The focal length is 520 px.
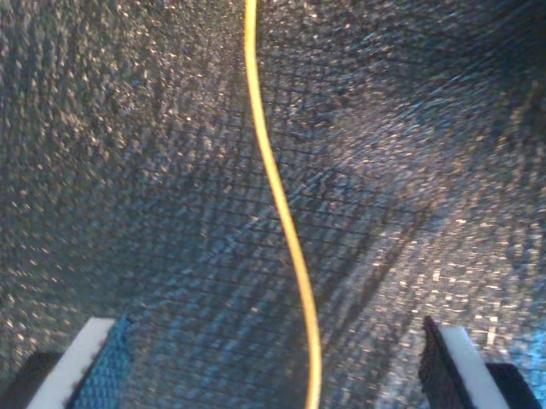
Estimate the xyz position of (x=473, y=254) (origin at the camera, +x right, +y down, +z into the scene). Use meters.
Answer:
(0.120, 0.032, 0.325)

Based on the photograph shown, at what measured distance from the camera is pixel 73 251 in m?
0.343

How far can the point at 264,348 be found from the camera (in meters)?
0.343

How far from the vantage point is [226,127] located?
325 millimetres

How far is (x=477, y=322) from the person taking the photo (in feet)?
1.077

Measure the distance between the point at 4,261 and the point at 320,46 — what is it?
0.815 feet

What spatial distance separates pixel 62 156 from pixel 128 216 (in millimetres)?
56

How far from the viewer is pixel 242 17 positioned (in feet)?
1.035

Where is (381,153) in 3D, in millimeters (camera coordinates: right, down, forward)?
(63, -30, 322)

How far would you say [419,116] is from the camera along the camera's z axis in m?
0.317

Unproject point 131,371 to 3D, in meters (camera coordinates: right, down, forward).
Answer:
(-0.099, 0.113, 0.350)

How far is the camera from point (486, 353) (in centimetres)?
32.9

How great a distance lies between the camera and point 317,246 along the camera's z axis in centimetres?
33.2

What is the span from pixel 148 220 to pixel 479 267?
212 millimetres

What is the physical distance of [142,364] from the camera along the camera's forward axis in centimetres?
35.0

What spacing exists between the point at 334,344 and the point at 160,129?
0.177 m

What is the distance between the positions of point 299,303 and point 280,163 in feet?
0.302

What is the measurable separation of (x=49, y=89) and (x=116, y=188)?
0.074m
